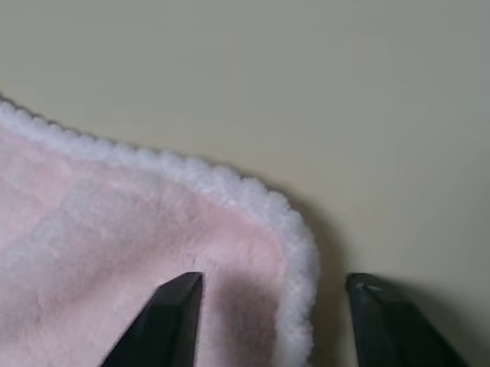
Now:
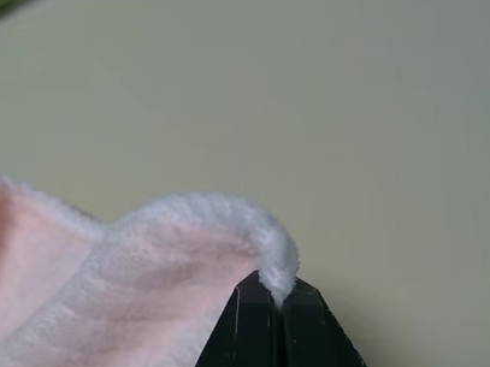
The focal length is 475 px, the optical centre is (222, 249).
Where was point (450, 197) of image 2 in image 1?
out of view
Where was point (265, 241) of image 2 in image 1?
moved
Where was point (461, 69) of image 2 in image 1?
out of view
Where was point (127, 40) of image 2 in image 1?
out of view
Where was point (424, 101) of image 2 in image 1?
out of view
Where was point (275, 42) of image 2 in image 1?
out of view
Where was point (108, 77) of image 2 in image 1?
out of view
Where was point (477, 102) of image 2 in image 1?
out of view
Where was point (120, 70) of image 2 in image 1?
out of view
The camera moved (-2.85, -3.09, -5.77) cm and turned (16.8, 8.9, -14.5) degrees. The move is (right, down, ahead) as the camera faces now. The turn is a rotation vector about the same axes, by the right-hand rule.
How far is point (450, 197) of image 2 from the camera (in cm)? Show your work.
Match in image 1: out of view, so can't triangulate
Estimated depth ≈ 22.7 cm
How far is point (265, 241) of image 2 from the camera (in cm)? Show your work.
Match in image 1: it moved, so can't triangulate
Estimated depth ≈ 12.0 cm
